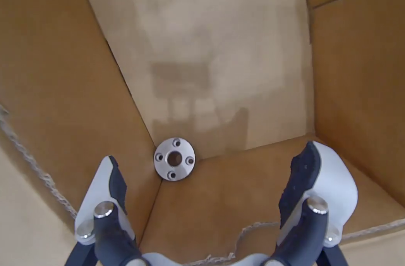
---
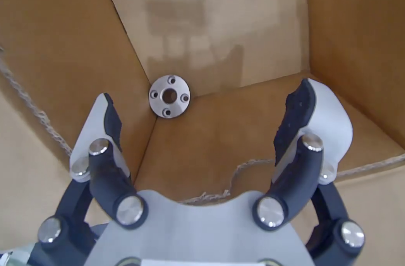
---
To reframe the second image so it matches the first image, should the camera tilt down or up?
up

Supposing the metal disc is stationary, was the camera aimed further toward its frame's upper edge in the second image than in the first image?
no

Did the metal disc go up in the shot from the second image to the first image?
no

